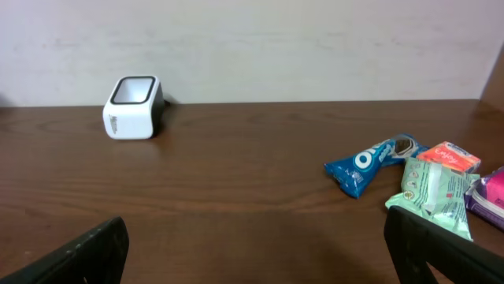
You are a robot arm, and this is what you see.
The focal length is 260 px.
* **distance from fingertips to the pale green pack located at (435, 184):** 31 centimeters
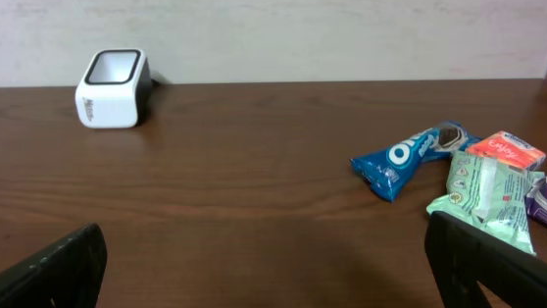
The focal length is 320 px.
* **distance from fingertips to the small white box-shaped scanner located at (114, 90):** 42 centimeters
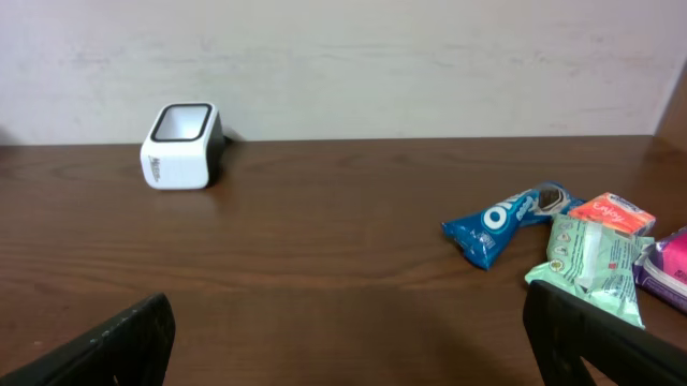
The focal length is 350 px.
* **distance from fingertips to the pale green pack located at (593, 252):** 30 centimeters
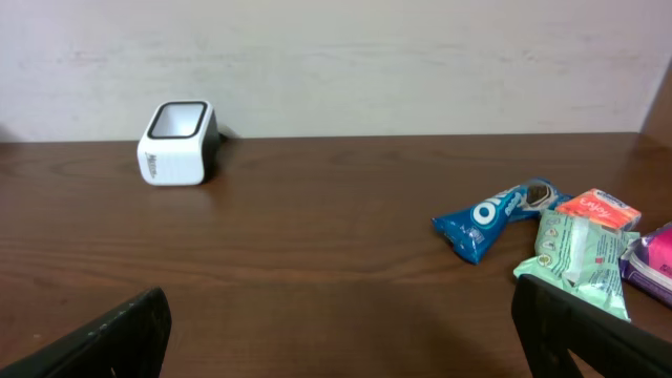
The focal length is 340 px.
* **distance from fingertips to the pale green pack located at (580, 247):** 30 centimeters
